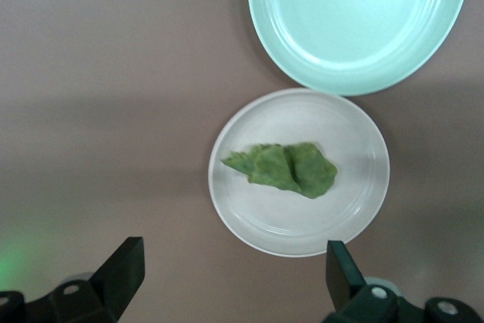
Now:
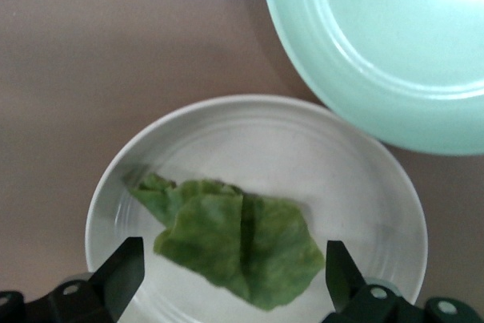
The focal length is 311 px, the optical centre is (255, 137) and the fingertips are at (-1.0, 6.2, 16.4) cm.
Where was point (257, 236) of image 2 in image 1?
[296, 164]
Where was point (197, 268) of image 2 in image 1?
[271, 185]
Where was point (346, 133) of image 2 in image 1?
[324, 97]
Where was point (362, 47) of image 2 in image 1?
[317, 53]
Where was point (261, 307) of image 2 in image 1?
[309, 195]
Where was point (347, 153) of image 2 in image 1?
[328, 108]
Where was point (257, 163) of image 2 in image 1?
[284, 128]
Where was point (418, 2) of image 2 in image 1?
[337, 23]
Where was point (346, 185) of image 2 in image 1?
[334, 125]
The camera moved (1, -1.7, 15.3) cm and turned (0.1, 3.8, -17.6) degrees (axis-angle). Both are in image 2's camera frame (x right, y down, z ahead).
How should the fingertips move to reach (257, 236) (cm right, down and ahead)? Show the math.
In image 1: (296, 164)
Lens distortion: small
Without the rotation = (296, 164) rotated by (-0.1, -3.8, 17.6) degrees = (265, 172)
Parallax in y = 172 - 236 = -64 px
Pixels from centre = 172 - 137 = 35 px
Depth = (focal length * move down - pixels from centre * move ahead) / parallax = (311 * (-1.7) - 35 * 15.3) / (-64) = (-528.7 - 535.5) / (-64) = -1064.2 / (-64) = 16.6 cm
Right of the camera = (x - centre x) * depth / focal length = (257 - 255) * 16.6 / 311 = 0.1 cm
Down from the camera = (y - centre y) * depth / focal length = (236 - 137) * 16.6 / 311 = 5.3 cm
From the fingertips = (right, down, depth) - fingertips = (0.1, 5.3, 16.6) - (-1.0, 6.2, 16.4) = (1.1, -0.9, 0.2) cm
Between the fingers? yes
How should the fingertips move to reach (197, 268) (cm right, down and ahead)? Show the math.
In image 1: (271, 185)
Lens distortion: small
Without the rotation = (271, 185) rotated by (-0.1, -3.8, 17.6) degrees = (235, 185)
Parallax in y = 185 - 268 = -83 px
Pixels from centre = 185 - 137 = 48 px
Depth = (focal length * move down - pixels from centre * move ahead) / parallax = (311 * (-1.7) - 48 * 15.3) / (-83) = (-528.7 - 734.4) / (-83) = -1263.1 / (-83) = 15.2 cm
Right of the camera = (x - centre x) * depth / focal length = (197 - 255) * 15.2 / 311 = -2.8 cm
Down from the camera = (y - centre y) * depth / focal length = (268 - 137) * 15.2 / 311 = 6.4 cm
From the fingertips = (right, down, depth) - fingertips = (-2.8, 6.4, 15.2) - (-1.0, 6.2, 16.4) = (-1.8, 0.2, -1.2) cm
Between the fingers? yes
